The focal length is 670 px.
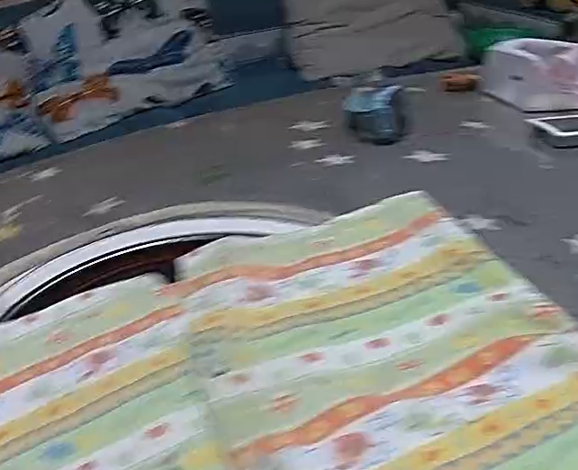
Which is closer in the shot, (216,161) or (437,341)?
(437,341)

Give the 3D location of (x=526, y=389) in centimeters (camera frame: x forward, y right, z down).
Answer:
(26.4, 9.9, 6.4)

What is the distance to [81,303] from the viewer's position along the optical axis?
0.369 metres

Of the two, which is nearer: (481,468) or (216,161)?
(481,468)

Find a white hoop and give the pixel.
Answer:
(112, 260)

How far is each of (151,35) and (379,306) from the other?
1.750 m

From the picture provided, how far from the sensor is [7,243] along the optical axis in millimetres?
450

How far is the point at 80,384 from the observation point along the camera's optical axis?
12.02 inches

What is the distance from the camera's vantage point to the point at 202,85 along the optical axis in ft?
6.452

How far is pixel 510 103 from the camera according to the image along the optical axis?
66.0cm

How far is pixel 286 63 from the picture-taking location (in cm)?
220.4

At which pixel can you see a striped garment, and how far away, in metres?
(401, 413), 0.262 metres

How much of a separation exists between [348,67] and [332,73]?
5.5 centimetres

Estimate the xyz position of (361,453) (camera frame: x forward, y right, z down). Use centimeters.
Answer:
(24.5, 2.7, 8.3)

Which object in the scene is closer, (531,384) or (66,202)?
(531,384)

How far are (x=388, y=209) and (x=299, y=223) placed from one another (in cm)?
5.7

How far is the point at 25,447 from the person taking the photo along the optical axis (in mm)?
271

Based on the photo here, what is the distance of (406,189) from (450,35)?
6.333 ft

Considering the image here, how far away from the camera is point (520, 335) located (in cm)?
30.0

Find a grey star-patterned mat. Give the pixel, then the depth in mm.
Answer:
(347, 188), 476 mm
